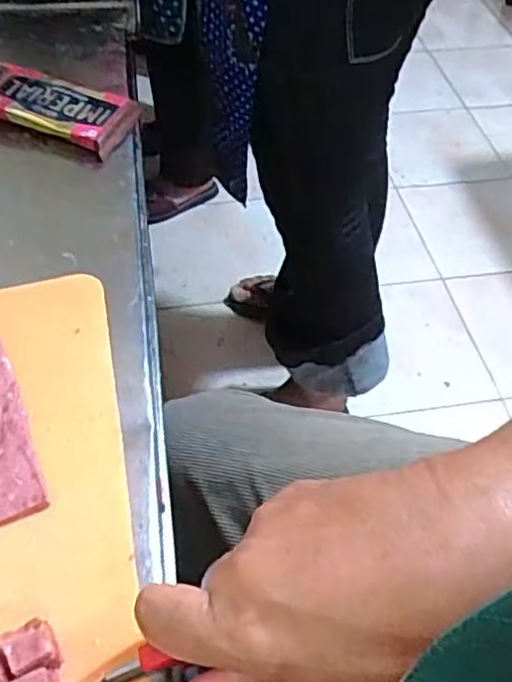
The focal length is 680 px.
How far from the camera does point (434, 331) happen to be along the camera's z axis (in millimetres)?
1341

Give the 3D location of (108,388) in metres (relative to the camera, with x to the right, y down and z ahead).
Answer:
(-0.080, 0.026, 0.368)

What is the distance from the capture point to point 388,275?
1410 mm

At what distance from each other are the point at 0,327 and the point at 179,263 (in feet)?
3.229

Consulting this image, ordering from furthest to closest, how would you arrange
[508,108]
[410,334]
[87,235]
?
[508,108], [410,334], [87,235]

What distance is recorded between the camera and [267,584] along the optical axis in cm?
23.5

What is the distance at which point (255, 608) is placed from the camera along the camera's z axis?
0.232 meters

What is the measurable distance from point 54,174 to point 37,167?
1.5cm

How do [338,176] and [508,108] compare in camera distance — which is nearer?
[338,176]

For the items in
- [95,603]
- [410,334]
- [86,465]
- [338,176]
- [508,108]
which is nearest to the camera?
[95,603]

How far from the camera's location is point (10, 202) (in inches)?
18.25

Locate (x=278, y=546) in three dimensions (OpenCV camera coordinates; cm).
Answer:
(0.8, 7.3, 24.4)

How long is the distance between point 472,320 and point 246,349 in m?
0.464

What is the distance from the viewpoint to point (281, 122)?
733 millimetres

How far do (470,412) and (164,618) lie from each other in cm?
105.8

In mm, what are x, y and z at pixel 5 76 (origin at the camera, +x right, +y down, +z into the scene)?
(-193, -204, 514)

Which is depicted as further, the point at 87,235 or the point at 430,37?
the point at 430,37

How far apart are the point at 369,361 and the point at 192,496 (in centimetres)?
56.0

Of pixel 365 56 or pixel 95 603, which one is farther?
pixel 365 56

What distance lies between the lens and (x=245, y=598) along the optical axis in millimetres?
236

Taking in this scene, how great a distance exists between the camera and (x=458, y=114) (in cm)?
178.6

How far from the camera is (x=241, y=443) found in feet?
1.735

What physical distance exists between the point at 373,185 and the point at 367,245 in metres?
0.102
